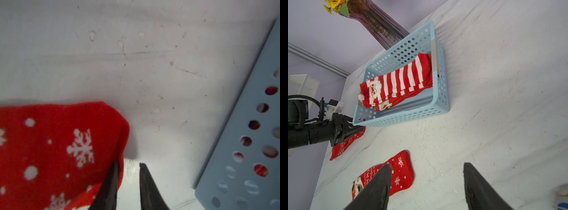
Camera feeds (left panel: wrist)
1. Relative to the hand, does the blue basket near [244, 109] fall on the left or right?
right
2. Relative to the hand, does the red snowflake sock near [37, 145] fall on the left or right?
left
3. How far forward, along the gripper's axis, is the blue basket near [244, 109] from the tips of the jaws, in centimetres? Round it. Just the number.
3
